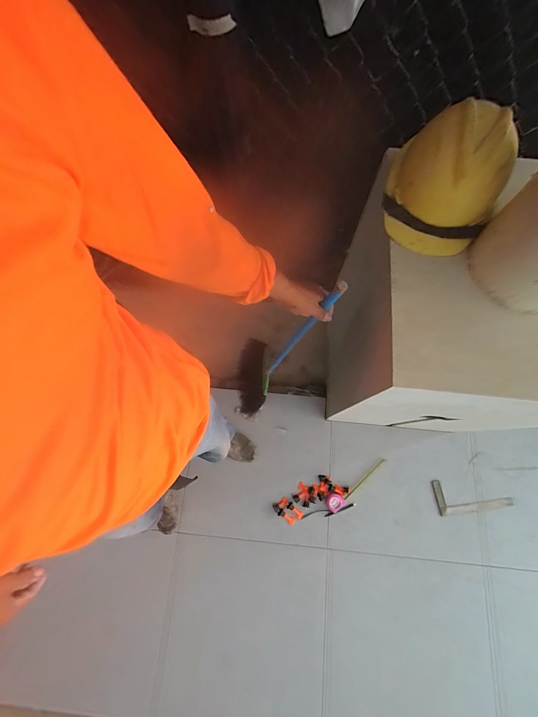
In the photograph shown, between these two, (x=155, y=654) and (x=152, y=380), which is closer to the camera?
(x=152, y=380)

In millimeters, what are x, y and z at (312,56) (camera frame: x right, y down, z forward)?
(92, -647, 640)

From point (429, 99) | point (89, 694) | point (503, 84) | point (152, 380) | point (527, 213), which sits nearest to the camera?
point (152, 380)

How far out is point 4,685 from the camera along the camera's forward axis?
1109 millimetres

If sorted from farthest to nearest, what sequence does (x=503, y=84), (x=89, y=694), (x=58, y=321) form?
1. (x=89, y=694)
2. (x=503, y=84)
3. (x=58, y=321)

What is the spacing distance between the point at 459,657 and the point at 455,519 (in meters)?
0.464

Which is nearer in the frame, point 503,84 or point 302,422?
point 503,84

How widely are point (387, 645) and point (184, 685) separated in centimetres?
79.8

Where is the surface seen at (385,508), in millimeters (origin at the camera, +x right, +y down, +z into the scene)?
(496, 641, 1274)

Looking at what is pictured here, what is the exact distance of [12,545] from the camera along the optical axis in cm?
24.5

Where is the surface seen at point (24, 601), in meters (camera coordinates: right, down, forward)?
(-0.382, 0.381, 0.467)

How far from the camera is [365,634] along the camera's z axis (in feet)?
3.912

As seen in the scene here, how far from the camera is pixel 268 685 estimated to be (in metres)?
1.138

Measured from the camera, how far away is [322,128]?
817 millimetres

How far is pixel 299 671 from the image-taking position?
3.777 ft

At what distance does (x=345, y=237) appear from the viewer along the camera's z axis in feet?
3.596

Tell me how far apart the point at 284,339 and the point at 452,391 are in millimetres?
1040

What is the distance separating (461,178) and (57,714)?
202.8cm

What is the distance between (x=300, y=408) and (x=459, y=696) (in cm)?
115.9

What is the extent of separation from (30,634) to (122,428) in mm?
1600

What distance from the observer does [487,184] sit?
522 mm

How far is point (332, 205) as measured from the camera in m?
1.026

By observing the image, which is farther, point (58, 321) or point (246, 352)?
point (246, 352)
